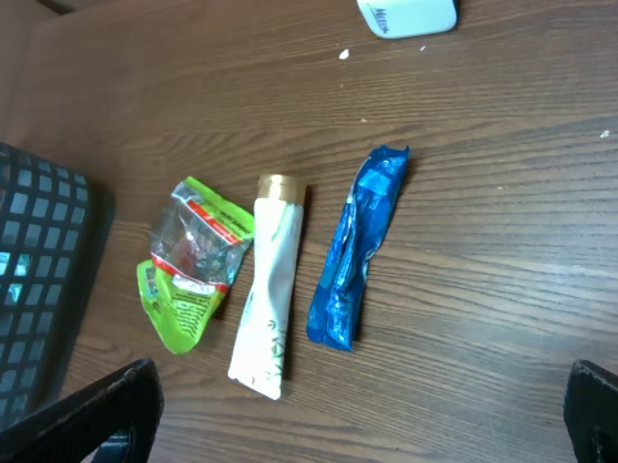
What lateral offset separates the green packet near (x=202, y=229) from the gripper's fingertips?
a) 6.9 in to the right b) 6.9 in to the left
b

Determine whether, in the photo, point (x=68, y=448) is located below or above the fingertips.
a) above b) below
b

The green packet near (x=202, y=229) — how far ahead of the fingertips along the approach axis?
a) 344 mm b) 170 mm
a

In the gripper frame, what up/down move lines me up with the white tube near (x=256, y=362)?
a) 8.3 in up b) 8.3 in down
b

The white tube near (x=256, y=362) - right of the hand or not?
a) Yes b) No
b

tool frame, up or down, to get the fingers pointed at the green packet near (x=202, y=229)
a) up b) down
b

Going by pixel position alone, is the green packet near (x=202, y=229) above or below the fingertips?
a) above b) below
a

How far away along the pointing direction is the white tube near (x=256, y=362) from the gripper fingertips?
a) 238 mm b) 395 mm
a

